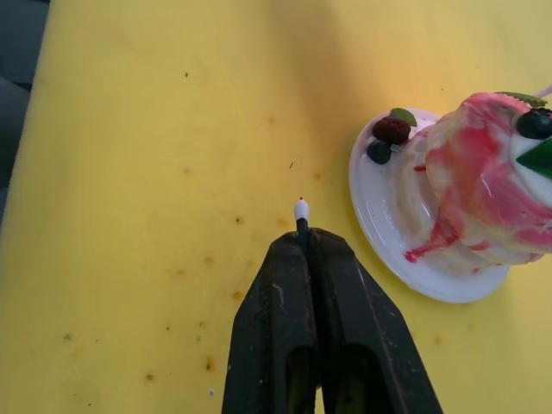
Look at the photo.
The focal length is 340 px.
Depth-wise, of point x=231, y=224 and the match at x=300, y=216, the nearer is the match at x=300, y=216.
